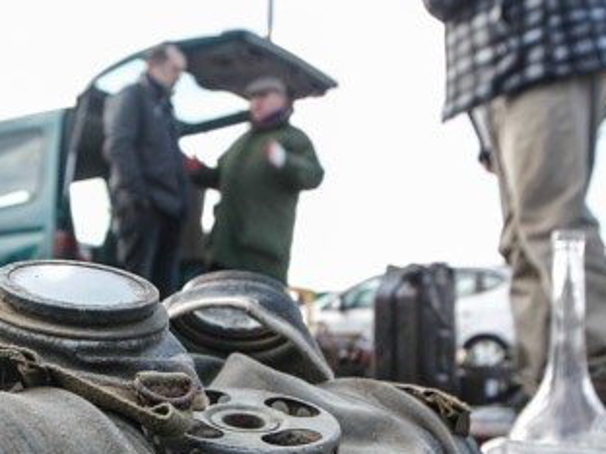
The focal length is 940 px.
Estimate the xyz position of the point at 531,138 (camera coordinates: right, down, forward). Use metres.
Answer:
(0.74, -0.28, 3.17)

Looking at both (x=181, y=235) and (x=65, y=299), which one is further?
(x=181, y=235)

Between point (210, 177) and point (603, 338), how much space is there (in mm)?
2341

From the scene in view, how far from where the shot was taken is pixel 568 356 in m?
2.11

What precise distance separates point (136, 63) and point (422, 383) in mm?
2368

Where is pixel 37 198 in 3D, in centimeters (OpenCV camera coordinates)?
(-131, -14, 460)

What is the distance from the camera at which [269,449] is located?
89 cm

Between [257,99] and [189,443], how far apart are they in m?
3.99

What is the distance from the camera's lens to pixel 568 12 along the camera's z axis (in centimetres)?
316

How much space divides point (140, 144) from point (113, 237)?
59cm

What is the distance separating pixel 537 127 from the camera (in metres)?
3.16

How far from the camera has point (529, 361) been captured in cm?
340

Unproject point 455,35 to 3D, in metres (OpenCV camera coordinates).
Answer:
(0.52, -0.65, 3.38)

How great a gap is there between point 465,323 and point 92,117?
747 cm

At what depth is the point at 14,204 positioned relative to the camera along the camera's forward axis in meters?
4.67

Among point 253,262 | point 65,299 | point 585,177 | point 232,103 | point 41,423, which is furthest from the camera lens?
point 232,103

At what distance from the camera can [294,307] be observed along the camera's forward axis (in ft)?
4.46

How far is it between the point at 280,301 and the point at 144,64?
3.62 meters

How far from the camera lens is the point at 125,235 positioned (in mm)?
4422

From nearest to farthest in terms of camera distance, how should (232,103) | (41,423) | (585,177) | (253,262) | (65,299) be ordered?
(41,423) < (65,299) < (585,177) < (253,262) < (232,103)

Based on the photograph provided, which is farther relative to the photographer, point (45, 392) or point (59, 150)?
point (59, 150)

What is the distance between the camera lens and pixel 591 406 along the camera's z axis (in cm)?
208
